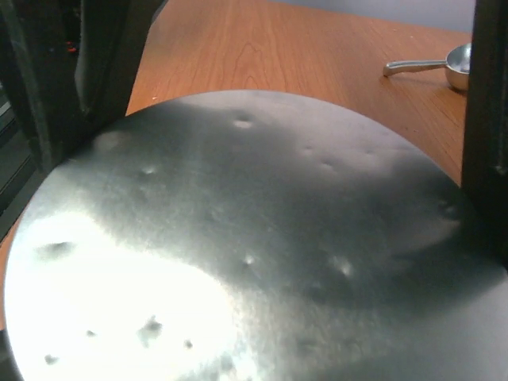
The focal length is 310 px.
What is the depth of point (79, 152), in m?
0.063
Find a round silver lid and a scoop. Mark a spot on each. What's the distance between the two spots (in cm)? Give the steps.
Round silver lid: pixel (240, 236), depth ≈ 5.3 cm
Scoop: pixel (456, 63), depth ≈ 35.0 cm
Difference in the image plane ≈ 27.7 cm
Depth difference = 35.0 − 5.3 = 29.7 cm
Distance = √(difference in the image plane² + depth difference²) = √(27.7² + 29.7²) = 40.6 cm
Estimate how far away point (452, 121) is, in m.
0.303
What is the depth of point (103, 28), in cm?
7.3
